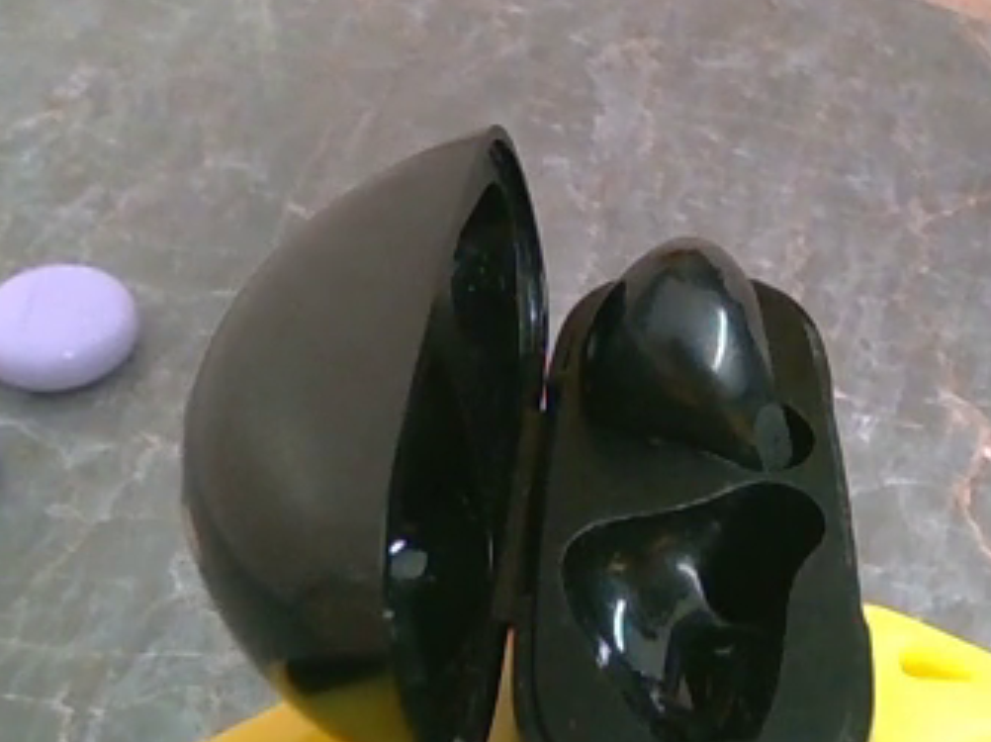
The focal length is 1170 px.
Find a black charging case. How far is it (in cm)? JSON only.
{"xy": [410, 494], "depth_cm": 5.9}
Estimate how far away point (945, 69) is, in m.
0.635
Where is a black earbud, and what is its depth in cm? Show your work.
Location: (675, 363)
Edge pixels: (595, 317), (772, 368)
Size in pixels = √((772 - 595)² + (368 - 317)²) = 184 px
Actual size ≈ 1.3 cm
Distance from the camera = focal length · actual size / size in pixels = 1170 · 1.3 / 184 = 8.3 cm
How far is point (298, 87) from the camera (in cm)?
52.9
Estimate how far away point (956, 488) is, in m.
0.412
